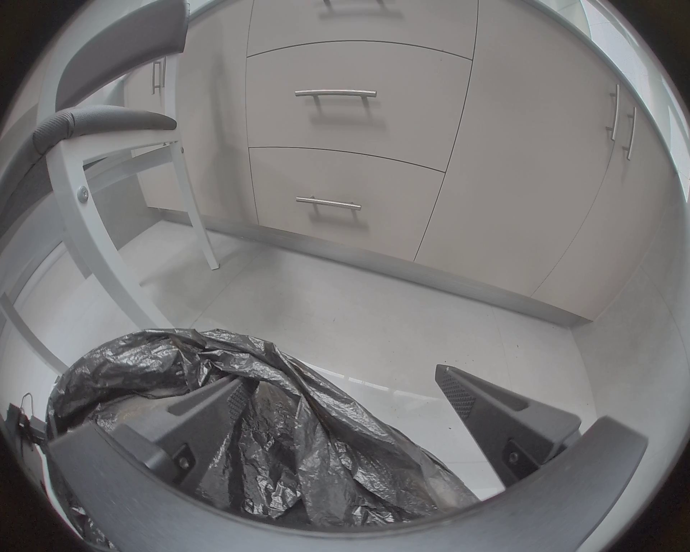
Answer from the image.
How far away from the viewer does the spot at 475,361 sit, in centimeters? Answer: 38 cm.
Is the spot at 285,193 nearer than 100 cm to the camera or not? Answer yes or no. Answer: Yes.
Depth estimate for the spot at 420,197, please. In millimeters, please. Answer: 350 mm.
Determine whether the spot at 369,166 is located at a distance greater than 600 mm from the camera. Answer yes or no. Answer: No.
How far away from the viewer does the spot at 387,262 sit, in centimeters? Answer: 55 cm.
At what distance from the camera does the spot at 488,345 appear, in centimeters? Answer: 41 cm.
